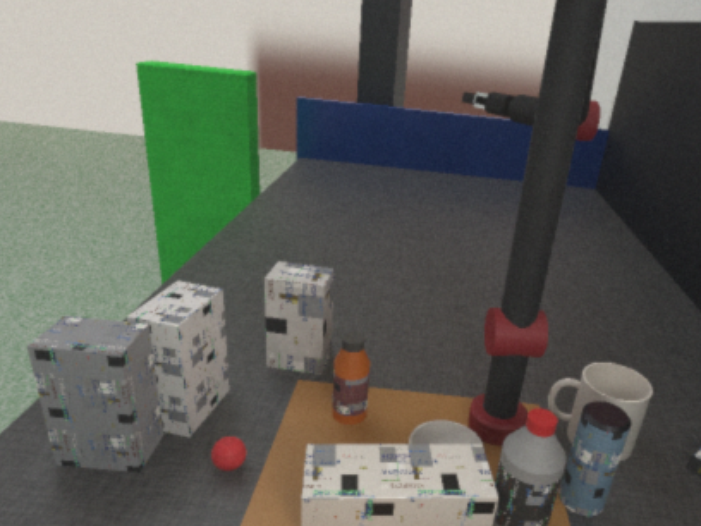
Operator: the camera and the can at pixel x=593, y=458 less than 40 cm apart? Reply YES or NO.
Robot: NO
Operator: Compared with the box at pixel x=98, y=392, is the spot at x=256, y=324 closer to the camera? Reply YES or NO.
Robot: NO
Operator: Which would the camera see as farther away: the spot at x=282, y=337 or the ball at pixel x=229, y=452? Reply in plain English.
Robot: Out of the spot at x=282, y=337 and the ball at pixel x=229, y=452, the one further from the camera is the spot at x=282, y=337.
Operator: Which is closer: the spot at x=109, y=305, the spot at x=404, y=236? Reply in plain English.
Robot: Of the spot at x=109, y=305 and the spot at x=404, y=236, nearest the camera position is the spot at x=404, y=236.
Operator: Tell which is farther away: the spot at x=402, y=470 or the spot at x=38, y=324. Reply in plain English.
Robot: In terms of distance to the camera, between the spot at x=402, y=470 and the spot at x=38, y=324 the larger belongs to the spot at x=38, y=324.
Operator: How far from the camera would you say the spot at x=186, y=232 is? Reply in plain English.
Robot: Measured from the camera, the spot at x=186, y=232 is 184.3 cm away.
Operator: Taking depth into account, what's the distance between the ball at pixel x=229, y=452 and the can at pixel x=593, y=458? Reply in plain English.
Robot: Taking depth into account, the ball at pixel x=229, y=452 and the can at pixel x=593, y=458 are 41.5 cm apart.
